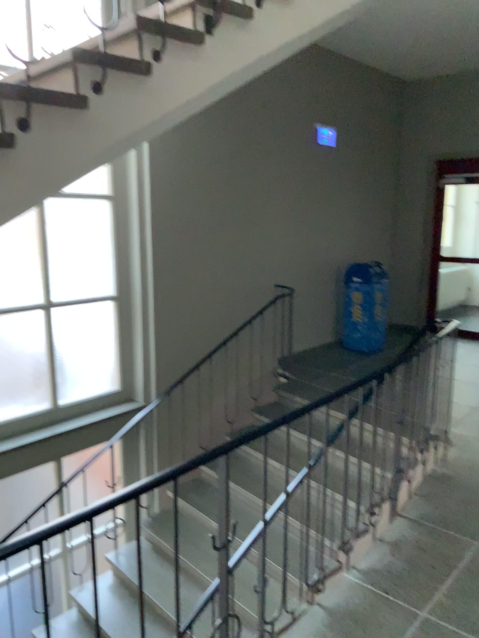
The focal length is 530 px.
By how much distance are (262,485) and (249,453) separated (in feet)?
1.40

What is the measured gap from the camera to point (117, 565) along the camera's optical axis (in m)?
4.22

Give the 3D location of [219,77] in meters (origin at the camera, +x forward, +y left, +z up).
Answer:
(2.47, 0.09, 1.09)

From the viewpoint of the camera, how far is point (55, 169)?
1.98 meters

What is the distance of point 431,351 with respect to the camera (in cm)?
358

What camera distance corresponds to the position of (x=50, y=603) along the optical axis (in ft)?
13.6

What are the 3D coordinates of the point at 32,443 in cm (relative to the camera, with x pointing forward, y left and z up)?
(407, 158, -101)

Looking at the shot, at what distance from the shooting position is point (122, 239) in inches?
180

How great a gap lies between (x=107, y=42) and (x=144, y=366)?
3.17 meters

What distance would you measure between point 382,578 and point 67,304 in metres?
3.01

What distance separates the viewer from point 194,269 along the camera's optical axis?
4.90 meters

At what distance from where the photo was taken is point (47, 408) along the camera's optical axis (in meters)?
4.25

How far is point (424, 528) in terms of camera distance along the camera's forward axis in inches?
112

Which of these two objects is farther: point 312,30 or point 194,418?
point 194,418

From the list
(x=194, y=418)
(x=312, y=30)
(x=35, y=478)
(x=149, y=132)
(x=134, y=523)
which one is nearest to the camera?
(x=149, y=132)

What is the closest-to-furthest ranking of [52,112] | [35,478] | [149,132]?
[52,112]
[149,132]
[35,478]

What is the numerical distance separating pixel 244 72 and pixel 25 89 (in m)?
1.09

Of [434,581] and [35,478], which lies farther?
[35,478]

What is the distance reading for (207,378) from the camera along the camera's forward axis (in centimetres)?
485

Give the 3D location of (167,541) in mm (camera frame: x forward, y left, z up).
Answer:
(4188, 562, -1806)

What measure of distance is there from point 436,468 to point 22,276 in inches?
127

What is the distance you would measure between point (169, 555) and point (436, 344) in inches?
99.5

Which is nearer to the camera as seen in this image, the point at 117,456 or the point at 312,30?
the point at 312,30
